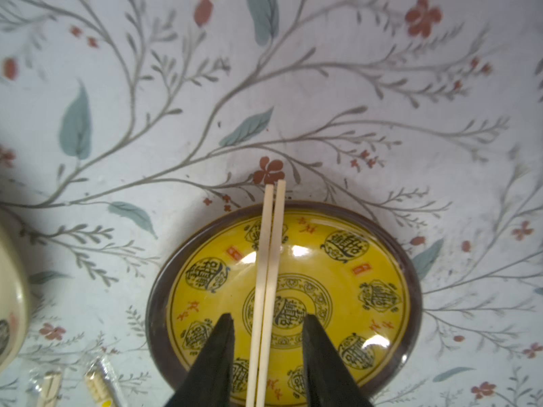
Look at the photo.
> how about the spot at x=248, y=27, is it farther than 2 in from the camera
Write 1 for yes and 0 for no.
1
> At what distance from the camera does the spot at x=527, y=51 appear, in inches?
4.1 in
> Any idea how far the spot at x=248, y=27 is from the spot at x=276, y=16, in inches?
0.5 in
